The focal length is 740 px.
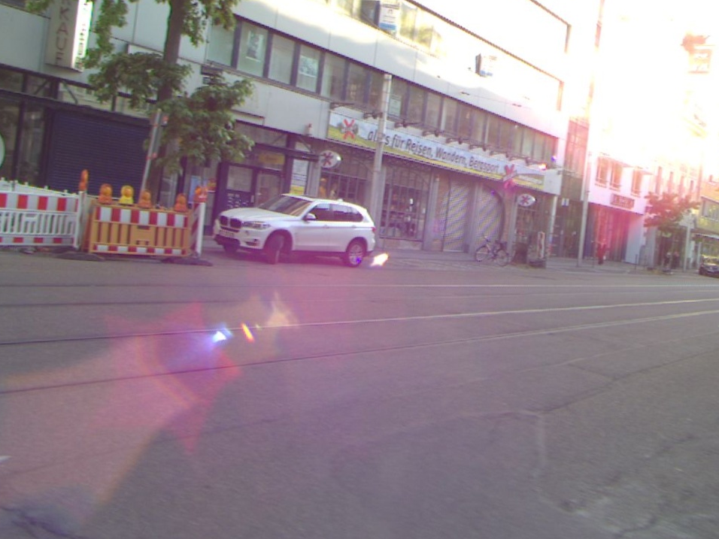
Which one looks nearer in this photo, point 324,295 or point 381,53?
point 324,295

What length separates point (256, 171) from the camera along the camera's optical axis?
81.8ft

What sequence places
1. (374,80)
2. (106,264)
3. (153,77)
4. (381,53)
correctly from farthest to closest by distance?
(374,80) → (381,53) → (153,77) → (106,264)

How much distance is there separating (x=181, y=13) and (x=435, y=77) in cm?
1584

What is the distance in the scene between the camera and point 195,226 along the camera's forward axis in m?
16.7

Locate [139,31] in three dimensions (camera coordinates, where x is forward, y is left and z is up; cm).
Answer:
(2061, 589, 622)

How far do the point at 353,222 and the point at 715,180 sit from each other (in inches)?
2240

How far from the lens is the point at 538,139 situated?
3998cm

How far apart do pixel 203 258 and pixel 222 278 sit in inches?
171

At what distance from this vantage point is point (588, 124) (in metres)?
44.1

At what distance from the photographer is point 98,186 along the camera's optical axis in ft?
69.2

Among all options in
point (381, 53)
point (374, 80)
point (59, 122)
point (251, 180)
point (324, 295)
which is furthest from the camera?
point (374, 80)

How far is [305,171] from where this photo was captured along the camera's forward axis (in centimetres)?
2675

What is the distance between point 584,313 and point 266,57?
46.1 feet

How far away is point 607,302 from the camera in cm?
1847

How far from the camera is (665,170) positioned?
2158 inches

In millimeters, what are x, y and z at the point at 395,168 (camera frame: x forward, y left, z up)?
(30819, -1575, 4058)

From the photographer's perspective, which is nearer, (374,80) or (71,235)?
(71,235)

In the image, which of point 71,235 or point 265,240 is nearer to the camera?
point 71,235

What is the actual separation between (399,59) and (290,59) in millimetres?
5163

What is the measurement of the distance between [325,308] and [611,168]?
130 ft

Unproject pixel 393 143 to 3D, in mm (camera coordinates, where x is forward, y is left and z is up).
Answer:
(29309, -1411, 4803)

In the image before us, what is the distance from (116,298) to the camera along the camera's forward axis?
32.8ft
